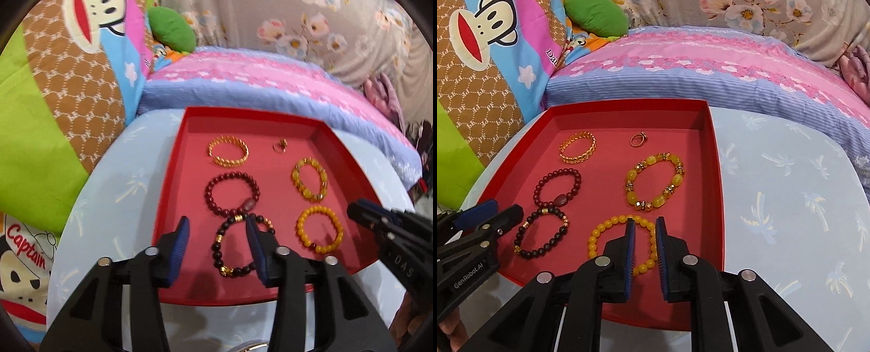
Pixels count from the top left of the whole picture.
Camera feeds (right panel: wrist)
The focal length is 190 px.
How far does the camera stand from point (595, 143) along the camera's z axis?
26.0 cm

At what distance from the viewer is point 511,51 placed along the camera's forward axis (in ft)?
0.85

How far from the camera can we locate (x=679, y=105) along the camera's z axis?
9.32 inches

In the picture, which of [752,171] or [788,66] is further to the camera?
[788,66]

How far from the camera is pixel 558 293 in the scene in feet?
0.19

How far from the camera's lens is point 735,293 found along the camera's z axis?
64mm

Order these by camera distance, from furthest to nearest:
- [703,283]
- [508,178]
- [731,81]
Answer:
[731,81]
[508,178]
[703,283]

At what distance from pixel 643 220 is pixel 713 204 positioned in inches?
2.54

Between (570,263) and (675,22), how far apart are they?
1163 mm

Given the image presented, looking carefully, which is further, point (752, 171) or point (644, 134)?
point (644, 134)

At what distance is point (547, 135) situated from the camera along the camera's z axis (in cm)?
26.4

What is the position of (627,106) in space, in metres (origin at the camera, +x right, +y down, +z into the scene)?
(-0.036, -0.096, 0.248)

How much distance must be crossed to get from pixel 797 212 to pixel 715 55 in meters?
0.47

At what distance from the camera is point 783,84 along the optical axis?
0.32 m

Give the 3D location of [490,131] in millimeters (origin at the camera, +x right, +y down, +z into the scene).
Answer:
(-312, -88, 257)

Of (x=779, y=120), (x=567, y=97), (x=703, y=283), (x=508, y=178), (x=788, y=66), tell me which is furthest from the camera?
(x=788, y=66)

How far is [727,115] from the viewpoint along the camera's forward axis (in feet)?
0.94

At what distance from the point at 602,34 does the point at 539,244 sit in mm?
845

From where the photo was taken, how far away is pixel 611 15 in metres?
0.61

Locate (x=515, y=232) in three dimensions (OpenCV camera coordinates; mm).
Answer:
(-159, 66, 169)

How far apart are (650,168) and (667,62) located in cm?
30.9

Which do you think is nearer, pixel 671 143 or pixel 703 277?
pixel 703 277

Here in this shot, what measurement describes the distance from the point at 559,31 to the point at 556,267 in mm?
663
